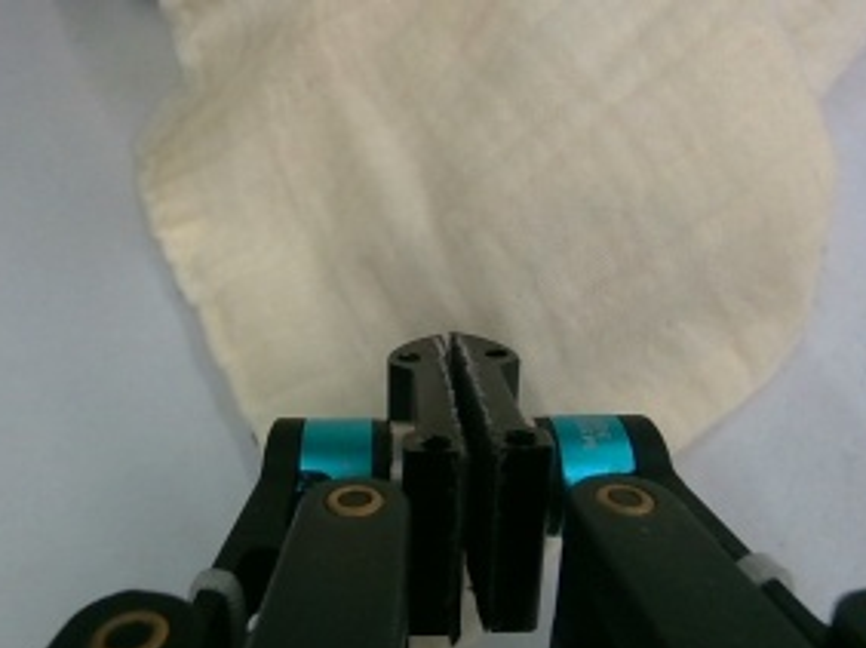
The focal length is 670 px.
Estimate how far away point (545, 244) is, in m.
0.114
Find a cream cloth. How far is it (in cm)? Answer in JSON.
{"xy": [529, 173], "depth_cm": 13.0}
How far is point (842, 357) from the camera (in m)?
0.113
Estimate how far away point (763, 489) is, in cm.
10.5
